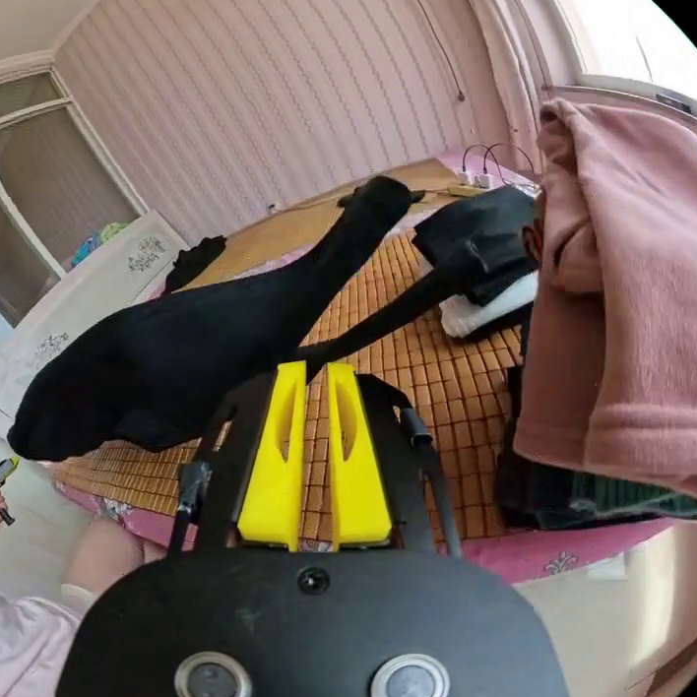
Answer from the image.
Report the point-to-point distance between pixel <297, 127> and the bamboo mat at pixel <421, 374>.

184.4 centimeters

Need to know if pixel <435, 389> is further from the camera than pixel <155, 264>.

No

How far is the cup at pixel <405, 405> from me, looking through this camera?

No cup in view, so I can't say.

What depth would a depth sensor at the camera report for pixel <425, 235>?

54.5 centimeters

